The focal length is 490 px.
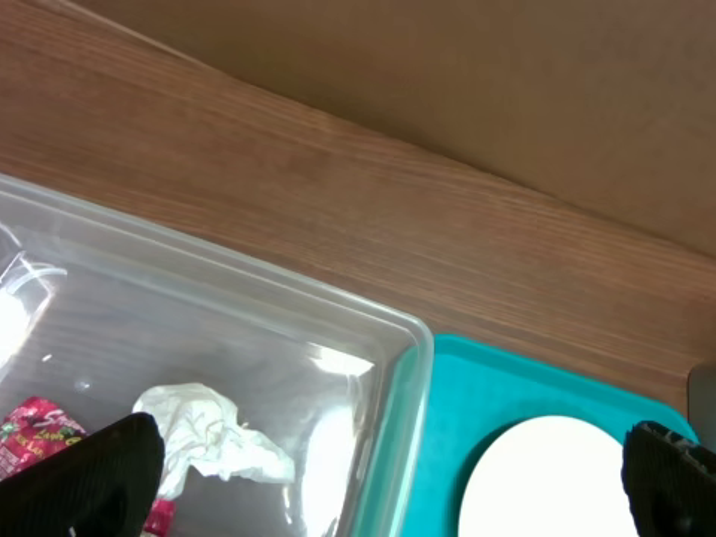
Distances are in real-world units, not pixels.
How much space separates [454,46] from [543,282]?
0.241 metres

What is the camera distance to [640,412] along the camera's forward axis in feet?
1.432

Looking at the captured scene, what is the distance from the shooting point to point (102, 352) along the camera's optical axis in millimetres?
369

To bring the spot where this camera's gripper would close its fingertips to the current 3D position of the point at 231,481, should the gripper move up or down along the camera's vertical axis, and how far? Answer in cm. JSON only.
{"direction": "down", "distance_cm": 11.8}

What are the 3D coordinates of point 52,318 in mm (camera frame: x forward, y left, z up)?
(370, 223, -37)

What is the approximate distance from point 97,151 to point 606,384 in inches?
19.75

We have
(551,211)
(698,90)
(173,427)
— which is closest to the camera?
(173,427)

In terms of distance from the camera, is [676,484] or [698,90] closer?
[676,484]

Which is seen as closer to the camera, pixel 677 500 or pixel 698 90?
pixel 677 500

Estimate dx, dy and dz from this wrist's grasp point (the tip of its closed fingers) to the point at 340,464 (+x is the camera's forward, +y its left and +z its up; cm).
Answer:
(27.7, 1.9, -11.6)

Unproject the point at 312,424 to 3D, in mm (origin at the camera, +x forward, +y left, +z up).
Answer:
(379, 35, -121)

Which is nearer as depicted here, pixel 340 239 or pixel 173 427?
pixel 173 427

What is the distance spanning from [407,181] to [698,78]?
0.259 m

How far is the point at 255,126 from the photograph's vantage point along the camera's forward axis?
0.478m

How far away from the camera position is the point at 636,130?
40.6cm

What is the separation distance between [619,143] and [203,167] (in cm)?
38.1

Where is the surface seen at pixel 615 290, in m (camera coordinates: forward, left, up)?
(0.493, -0.273, -0.023)

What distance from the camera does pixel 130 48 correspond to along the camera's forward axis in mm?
483

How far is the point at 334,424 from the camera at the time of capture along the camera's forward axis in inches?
15.06

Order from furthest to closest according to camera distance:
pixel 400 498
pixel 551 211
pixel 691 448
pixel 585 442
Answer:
pixel 551 211
pixel 585 442
pixel 400 498
pixel 691 448

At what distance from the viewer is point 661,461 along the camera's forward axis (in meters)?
0.079

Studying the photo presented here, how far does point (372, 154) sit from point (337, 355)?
211 millimetres

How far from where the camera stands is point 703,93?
35.4 centimetres

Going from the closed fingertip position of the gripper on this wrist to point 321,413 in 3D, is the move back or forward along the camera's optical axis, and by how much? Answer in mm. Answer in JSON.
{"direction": "forward", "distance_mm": 289}

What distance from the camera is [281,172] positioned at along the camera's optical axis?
46.5cm

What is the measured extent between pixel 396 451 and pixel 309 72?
0.348 m

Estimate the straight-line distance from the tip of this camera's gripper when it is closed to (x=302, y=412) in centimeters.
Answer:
30.1
